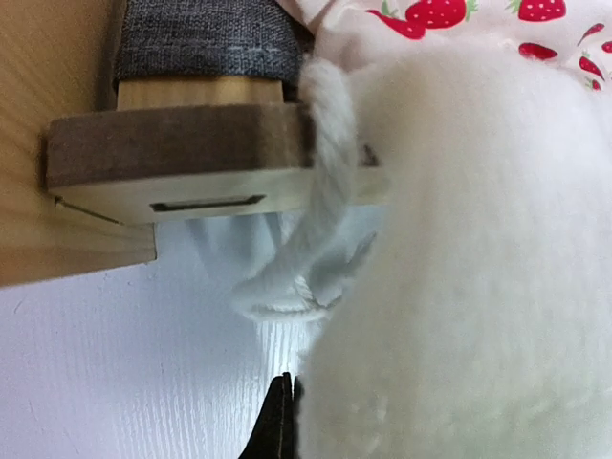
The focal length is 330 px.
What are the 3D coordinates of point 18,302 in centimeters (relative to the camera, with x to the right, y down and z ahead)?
(-12.4, 3.5, 10.6)

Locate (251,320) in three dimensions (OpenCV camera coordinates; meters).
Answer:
(-0.020, 0.042, 0.137)

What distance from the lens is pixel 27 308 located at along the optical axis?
4.20 inches

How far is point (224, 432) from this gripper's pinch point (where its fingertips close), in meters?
0.06

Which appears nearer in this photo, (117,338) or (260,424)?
(260,424)

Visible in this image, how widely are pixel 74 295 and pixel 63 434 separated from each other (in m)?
0.07

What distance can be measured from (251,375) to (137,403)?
5.5cm

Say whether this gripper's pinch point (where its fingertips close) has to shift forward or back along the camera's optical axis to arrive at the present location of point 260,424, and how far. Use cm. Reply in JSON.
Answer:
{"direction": "back", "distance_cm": 2.6}

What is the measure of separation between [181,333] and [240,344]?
2.6 centimetres

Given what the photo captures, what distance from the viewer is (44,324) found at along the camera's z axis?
10.9 cm

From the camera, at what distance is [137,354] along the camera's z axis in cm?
12.0

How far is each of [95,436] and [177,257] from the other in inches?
3.84

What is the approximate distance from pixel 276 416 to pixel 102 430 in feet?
0.34

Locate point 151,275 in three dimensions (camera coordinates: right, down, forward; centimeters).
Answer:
(-6.1, 2.2, 12.6)

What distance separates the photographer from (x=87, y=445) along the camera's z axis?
10.6 centimetres

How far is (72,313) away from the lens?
0.11m

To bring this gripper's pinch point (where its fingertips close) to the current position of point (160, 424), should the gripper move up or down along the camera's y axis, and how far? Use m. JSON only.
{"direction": "down", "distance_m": 0.037}

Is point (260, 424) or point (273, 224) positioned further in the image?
point (273, 224)

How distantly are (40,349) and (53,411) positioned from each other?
3.1 centimetres

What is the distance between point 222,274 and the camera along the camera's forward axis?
13.5 centimetres

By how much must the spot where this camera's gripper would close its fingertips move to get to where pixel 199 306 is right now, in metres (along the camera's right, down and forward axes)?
(-0.041, -0.018, 0.038)

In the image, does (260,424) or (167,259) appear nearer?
(260,424)

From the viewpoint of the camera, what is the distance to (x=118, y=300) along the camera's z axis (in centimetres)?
12.1

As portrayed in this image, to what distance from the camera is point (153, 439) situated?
117 millimetres

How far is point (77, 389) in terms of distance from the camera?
0.360 ft
